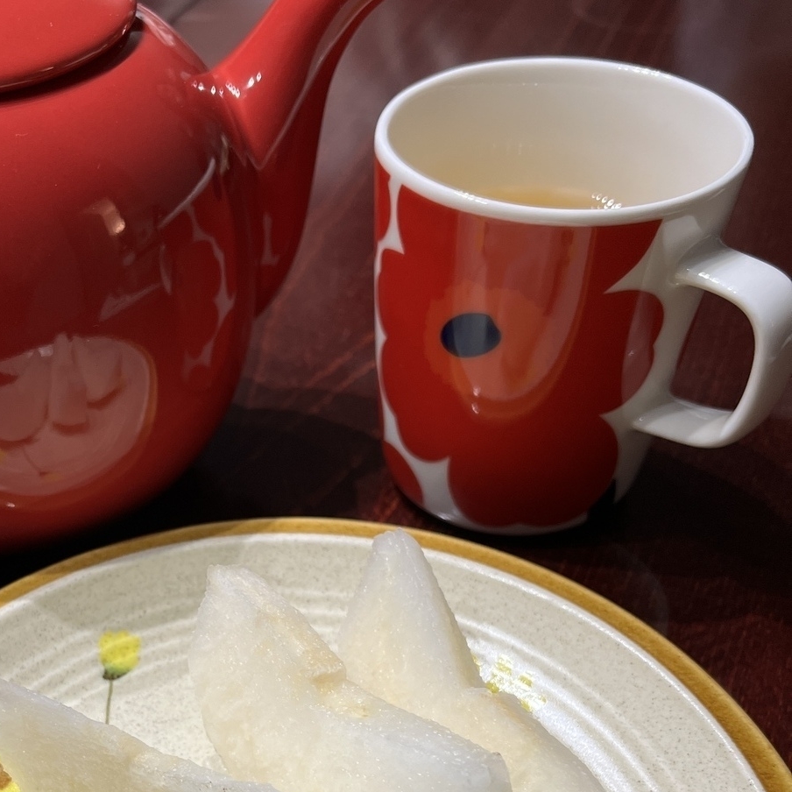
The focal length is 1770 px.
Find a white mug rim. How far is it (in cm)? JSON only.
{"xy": [549, 212], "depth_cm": 36.7}
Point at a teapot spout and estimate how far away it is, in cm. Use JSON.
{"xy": [297, 88], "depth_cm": 39.7}
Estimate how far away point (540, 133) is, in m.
0.430
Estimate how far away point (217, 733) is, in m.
0.367
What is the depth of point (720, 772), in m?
0.347
